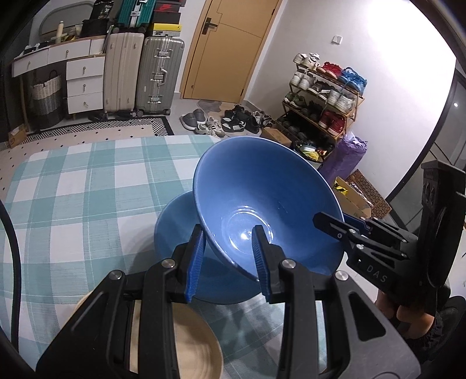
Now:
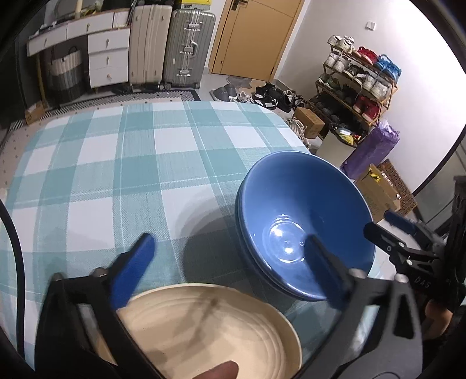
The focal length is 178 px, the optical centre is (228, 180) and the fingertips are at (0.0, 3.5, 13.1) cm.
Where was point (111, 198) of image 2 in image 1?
[82, 223]
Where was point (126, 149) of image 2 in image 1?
[93, 183]
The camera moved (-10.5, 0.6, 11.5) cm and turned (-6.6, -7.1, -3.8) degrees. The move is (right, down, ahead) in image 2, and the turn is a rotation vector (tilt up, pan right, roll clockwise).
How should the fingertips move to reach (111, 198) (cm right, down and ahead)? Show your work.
Match in image 1: (82, 223)
Lens distortion: too large to triangulate
Depth ~ 22.1 cm
Right of the camera ~ -17.3 cm
Down from the camera ~ 2.8 cm
From the fingertips = (right, down, depth) - fingertips = (-17.3, 2.8, 22.1) - (0.0, 3.5, 13.1) = (-17.3, -0.7, 9.0) cm
Would closing now pinch that exact spot? no
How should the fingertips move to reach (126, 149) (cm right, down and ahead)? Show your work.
Match in image 1: (93, 183)
Lens distortion: too large to triangulate
Depth ~ 28.7 cm
Right of the camera ~ -18.9 cm
Down from the camera ~ -5.8 cm
From the fingertips = (right, down, depth) - fingertips = (-18.9, -5.8, 28.7) - (0.0, 3.5, 13.1) = (-18.9, -9.3, 15.6) cm
Would closing now pinch that exact spot? no
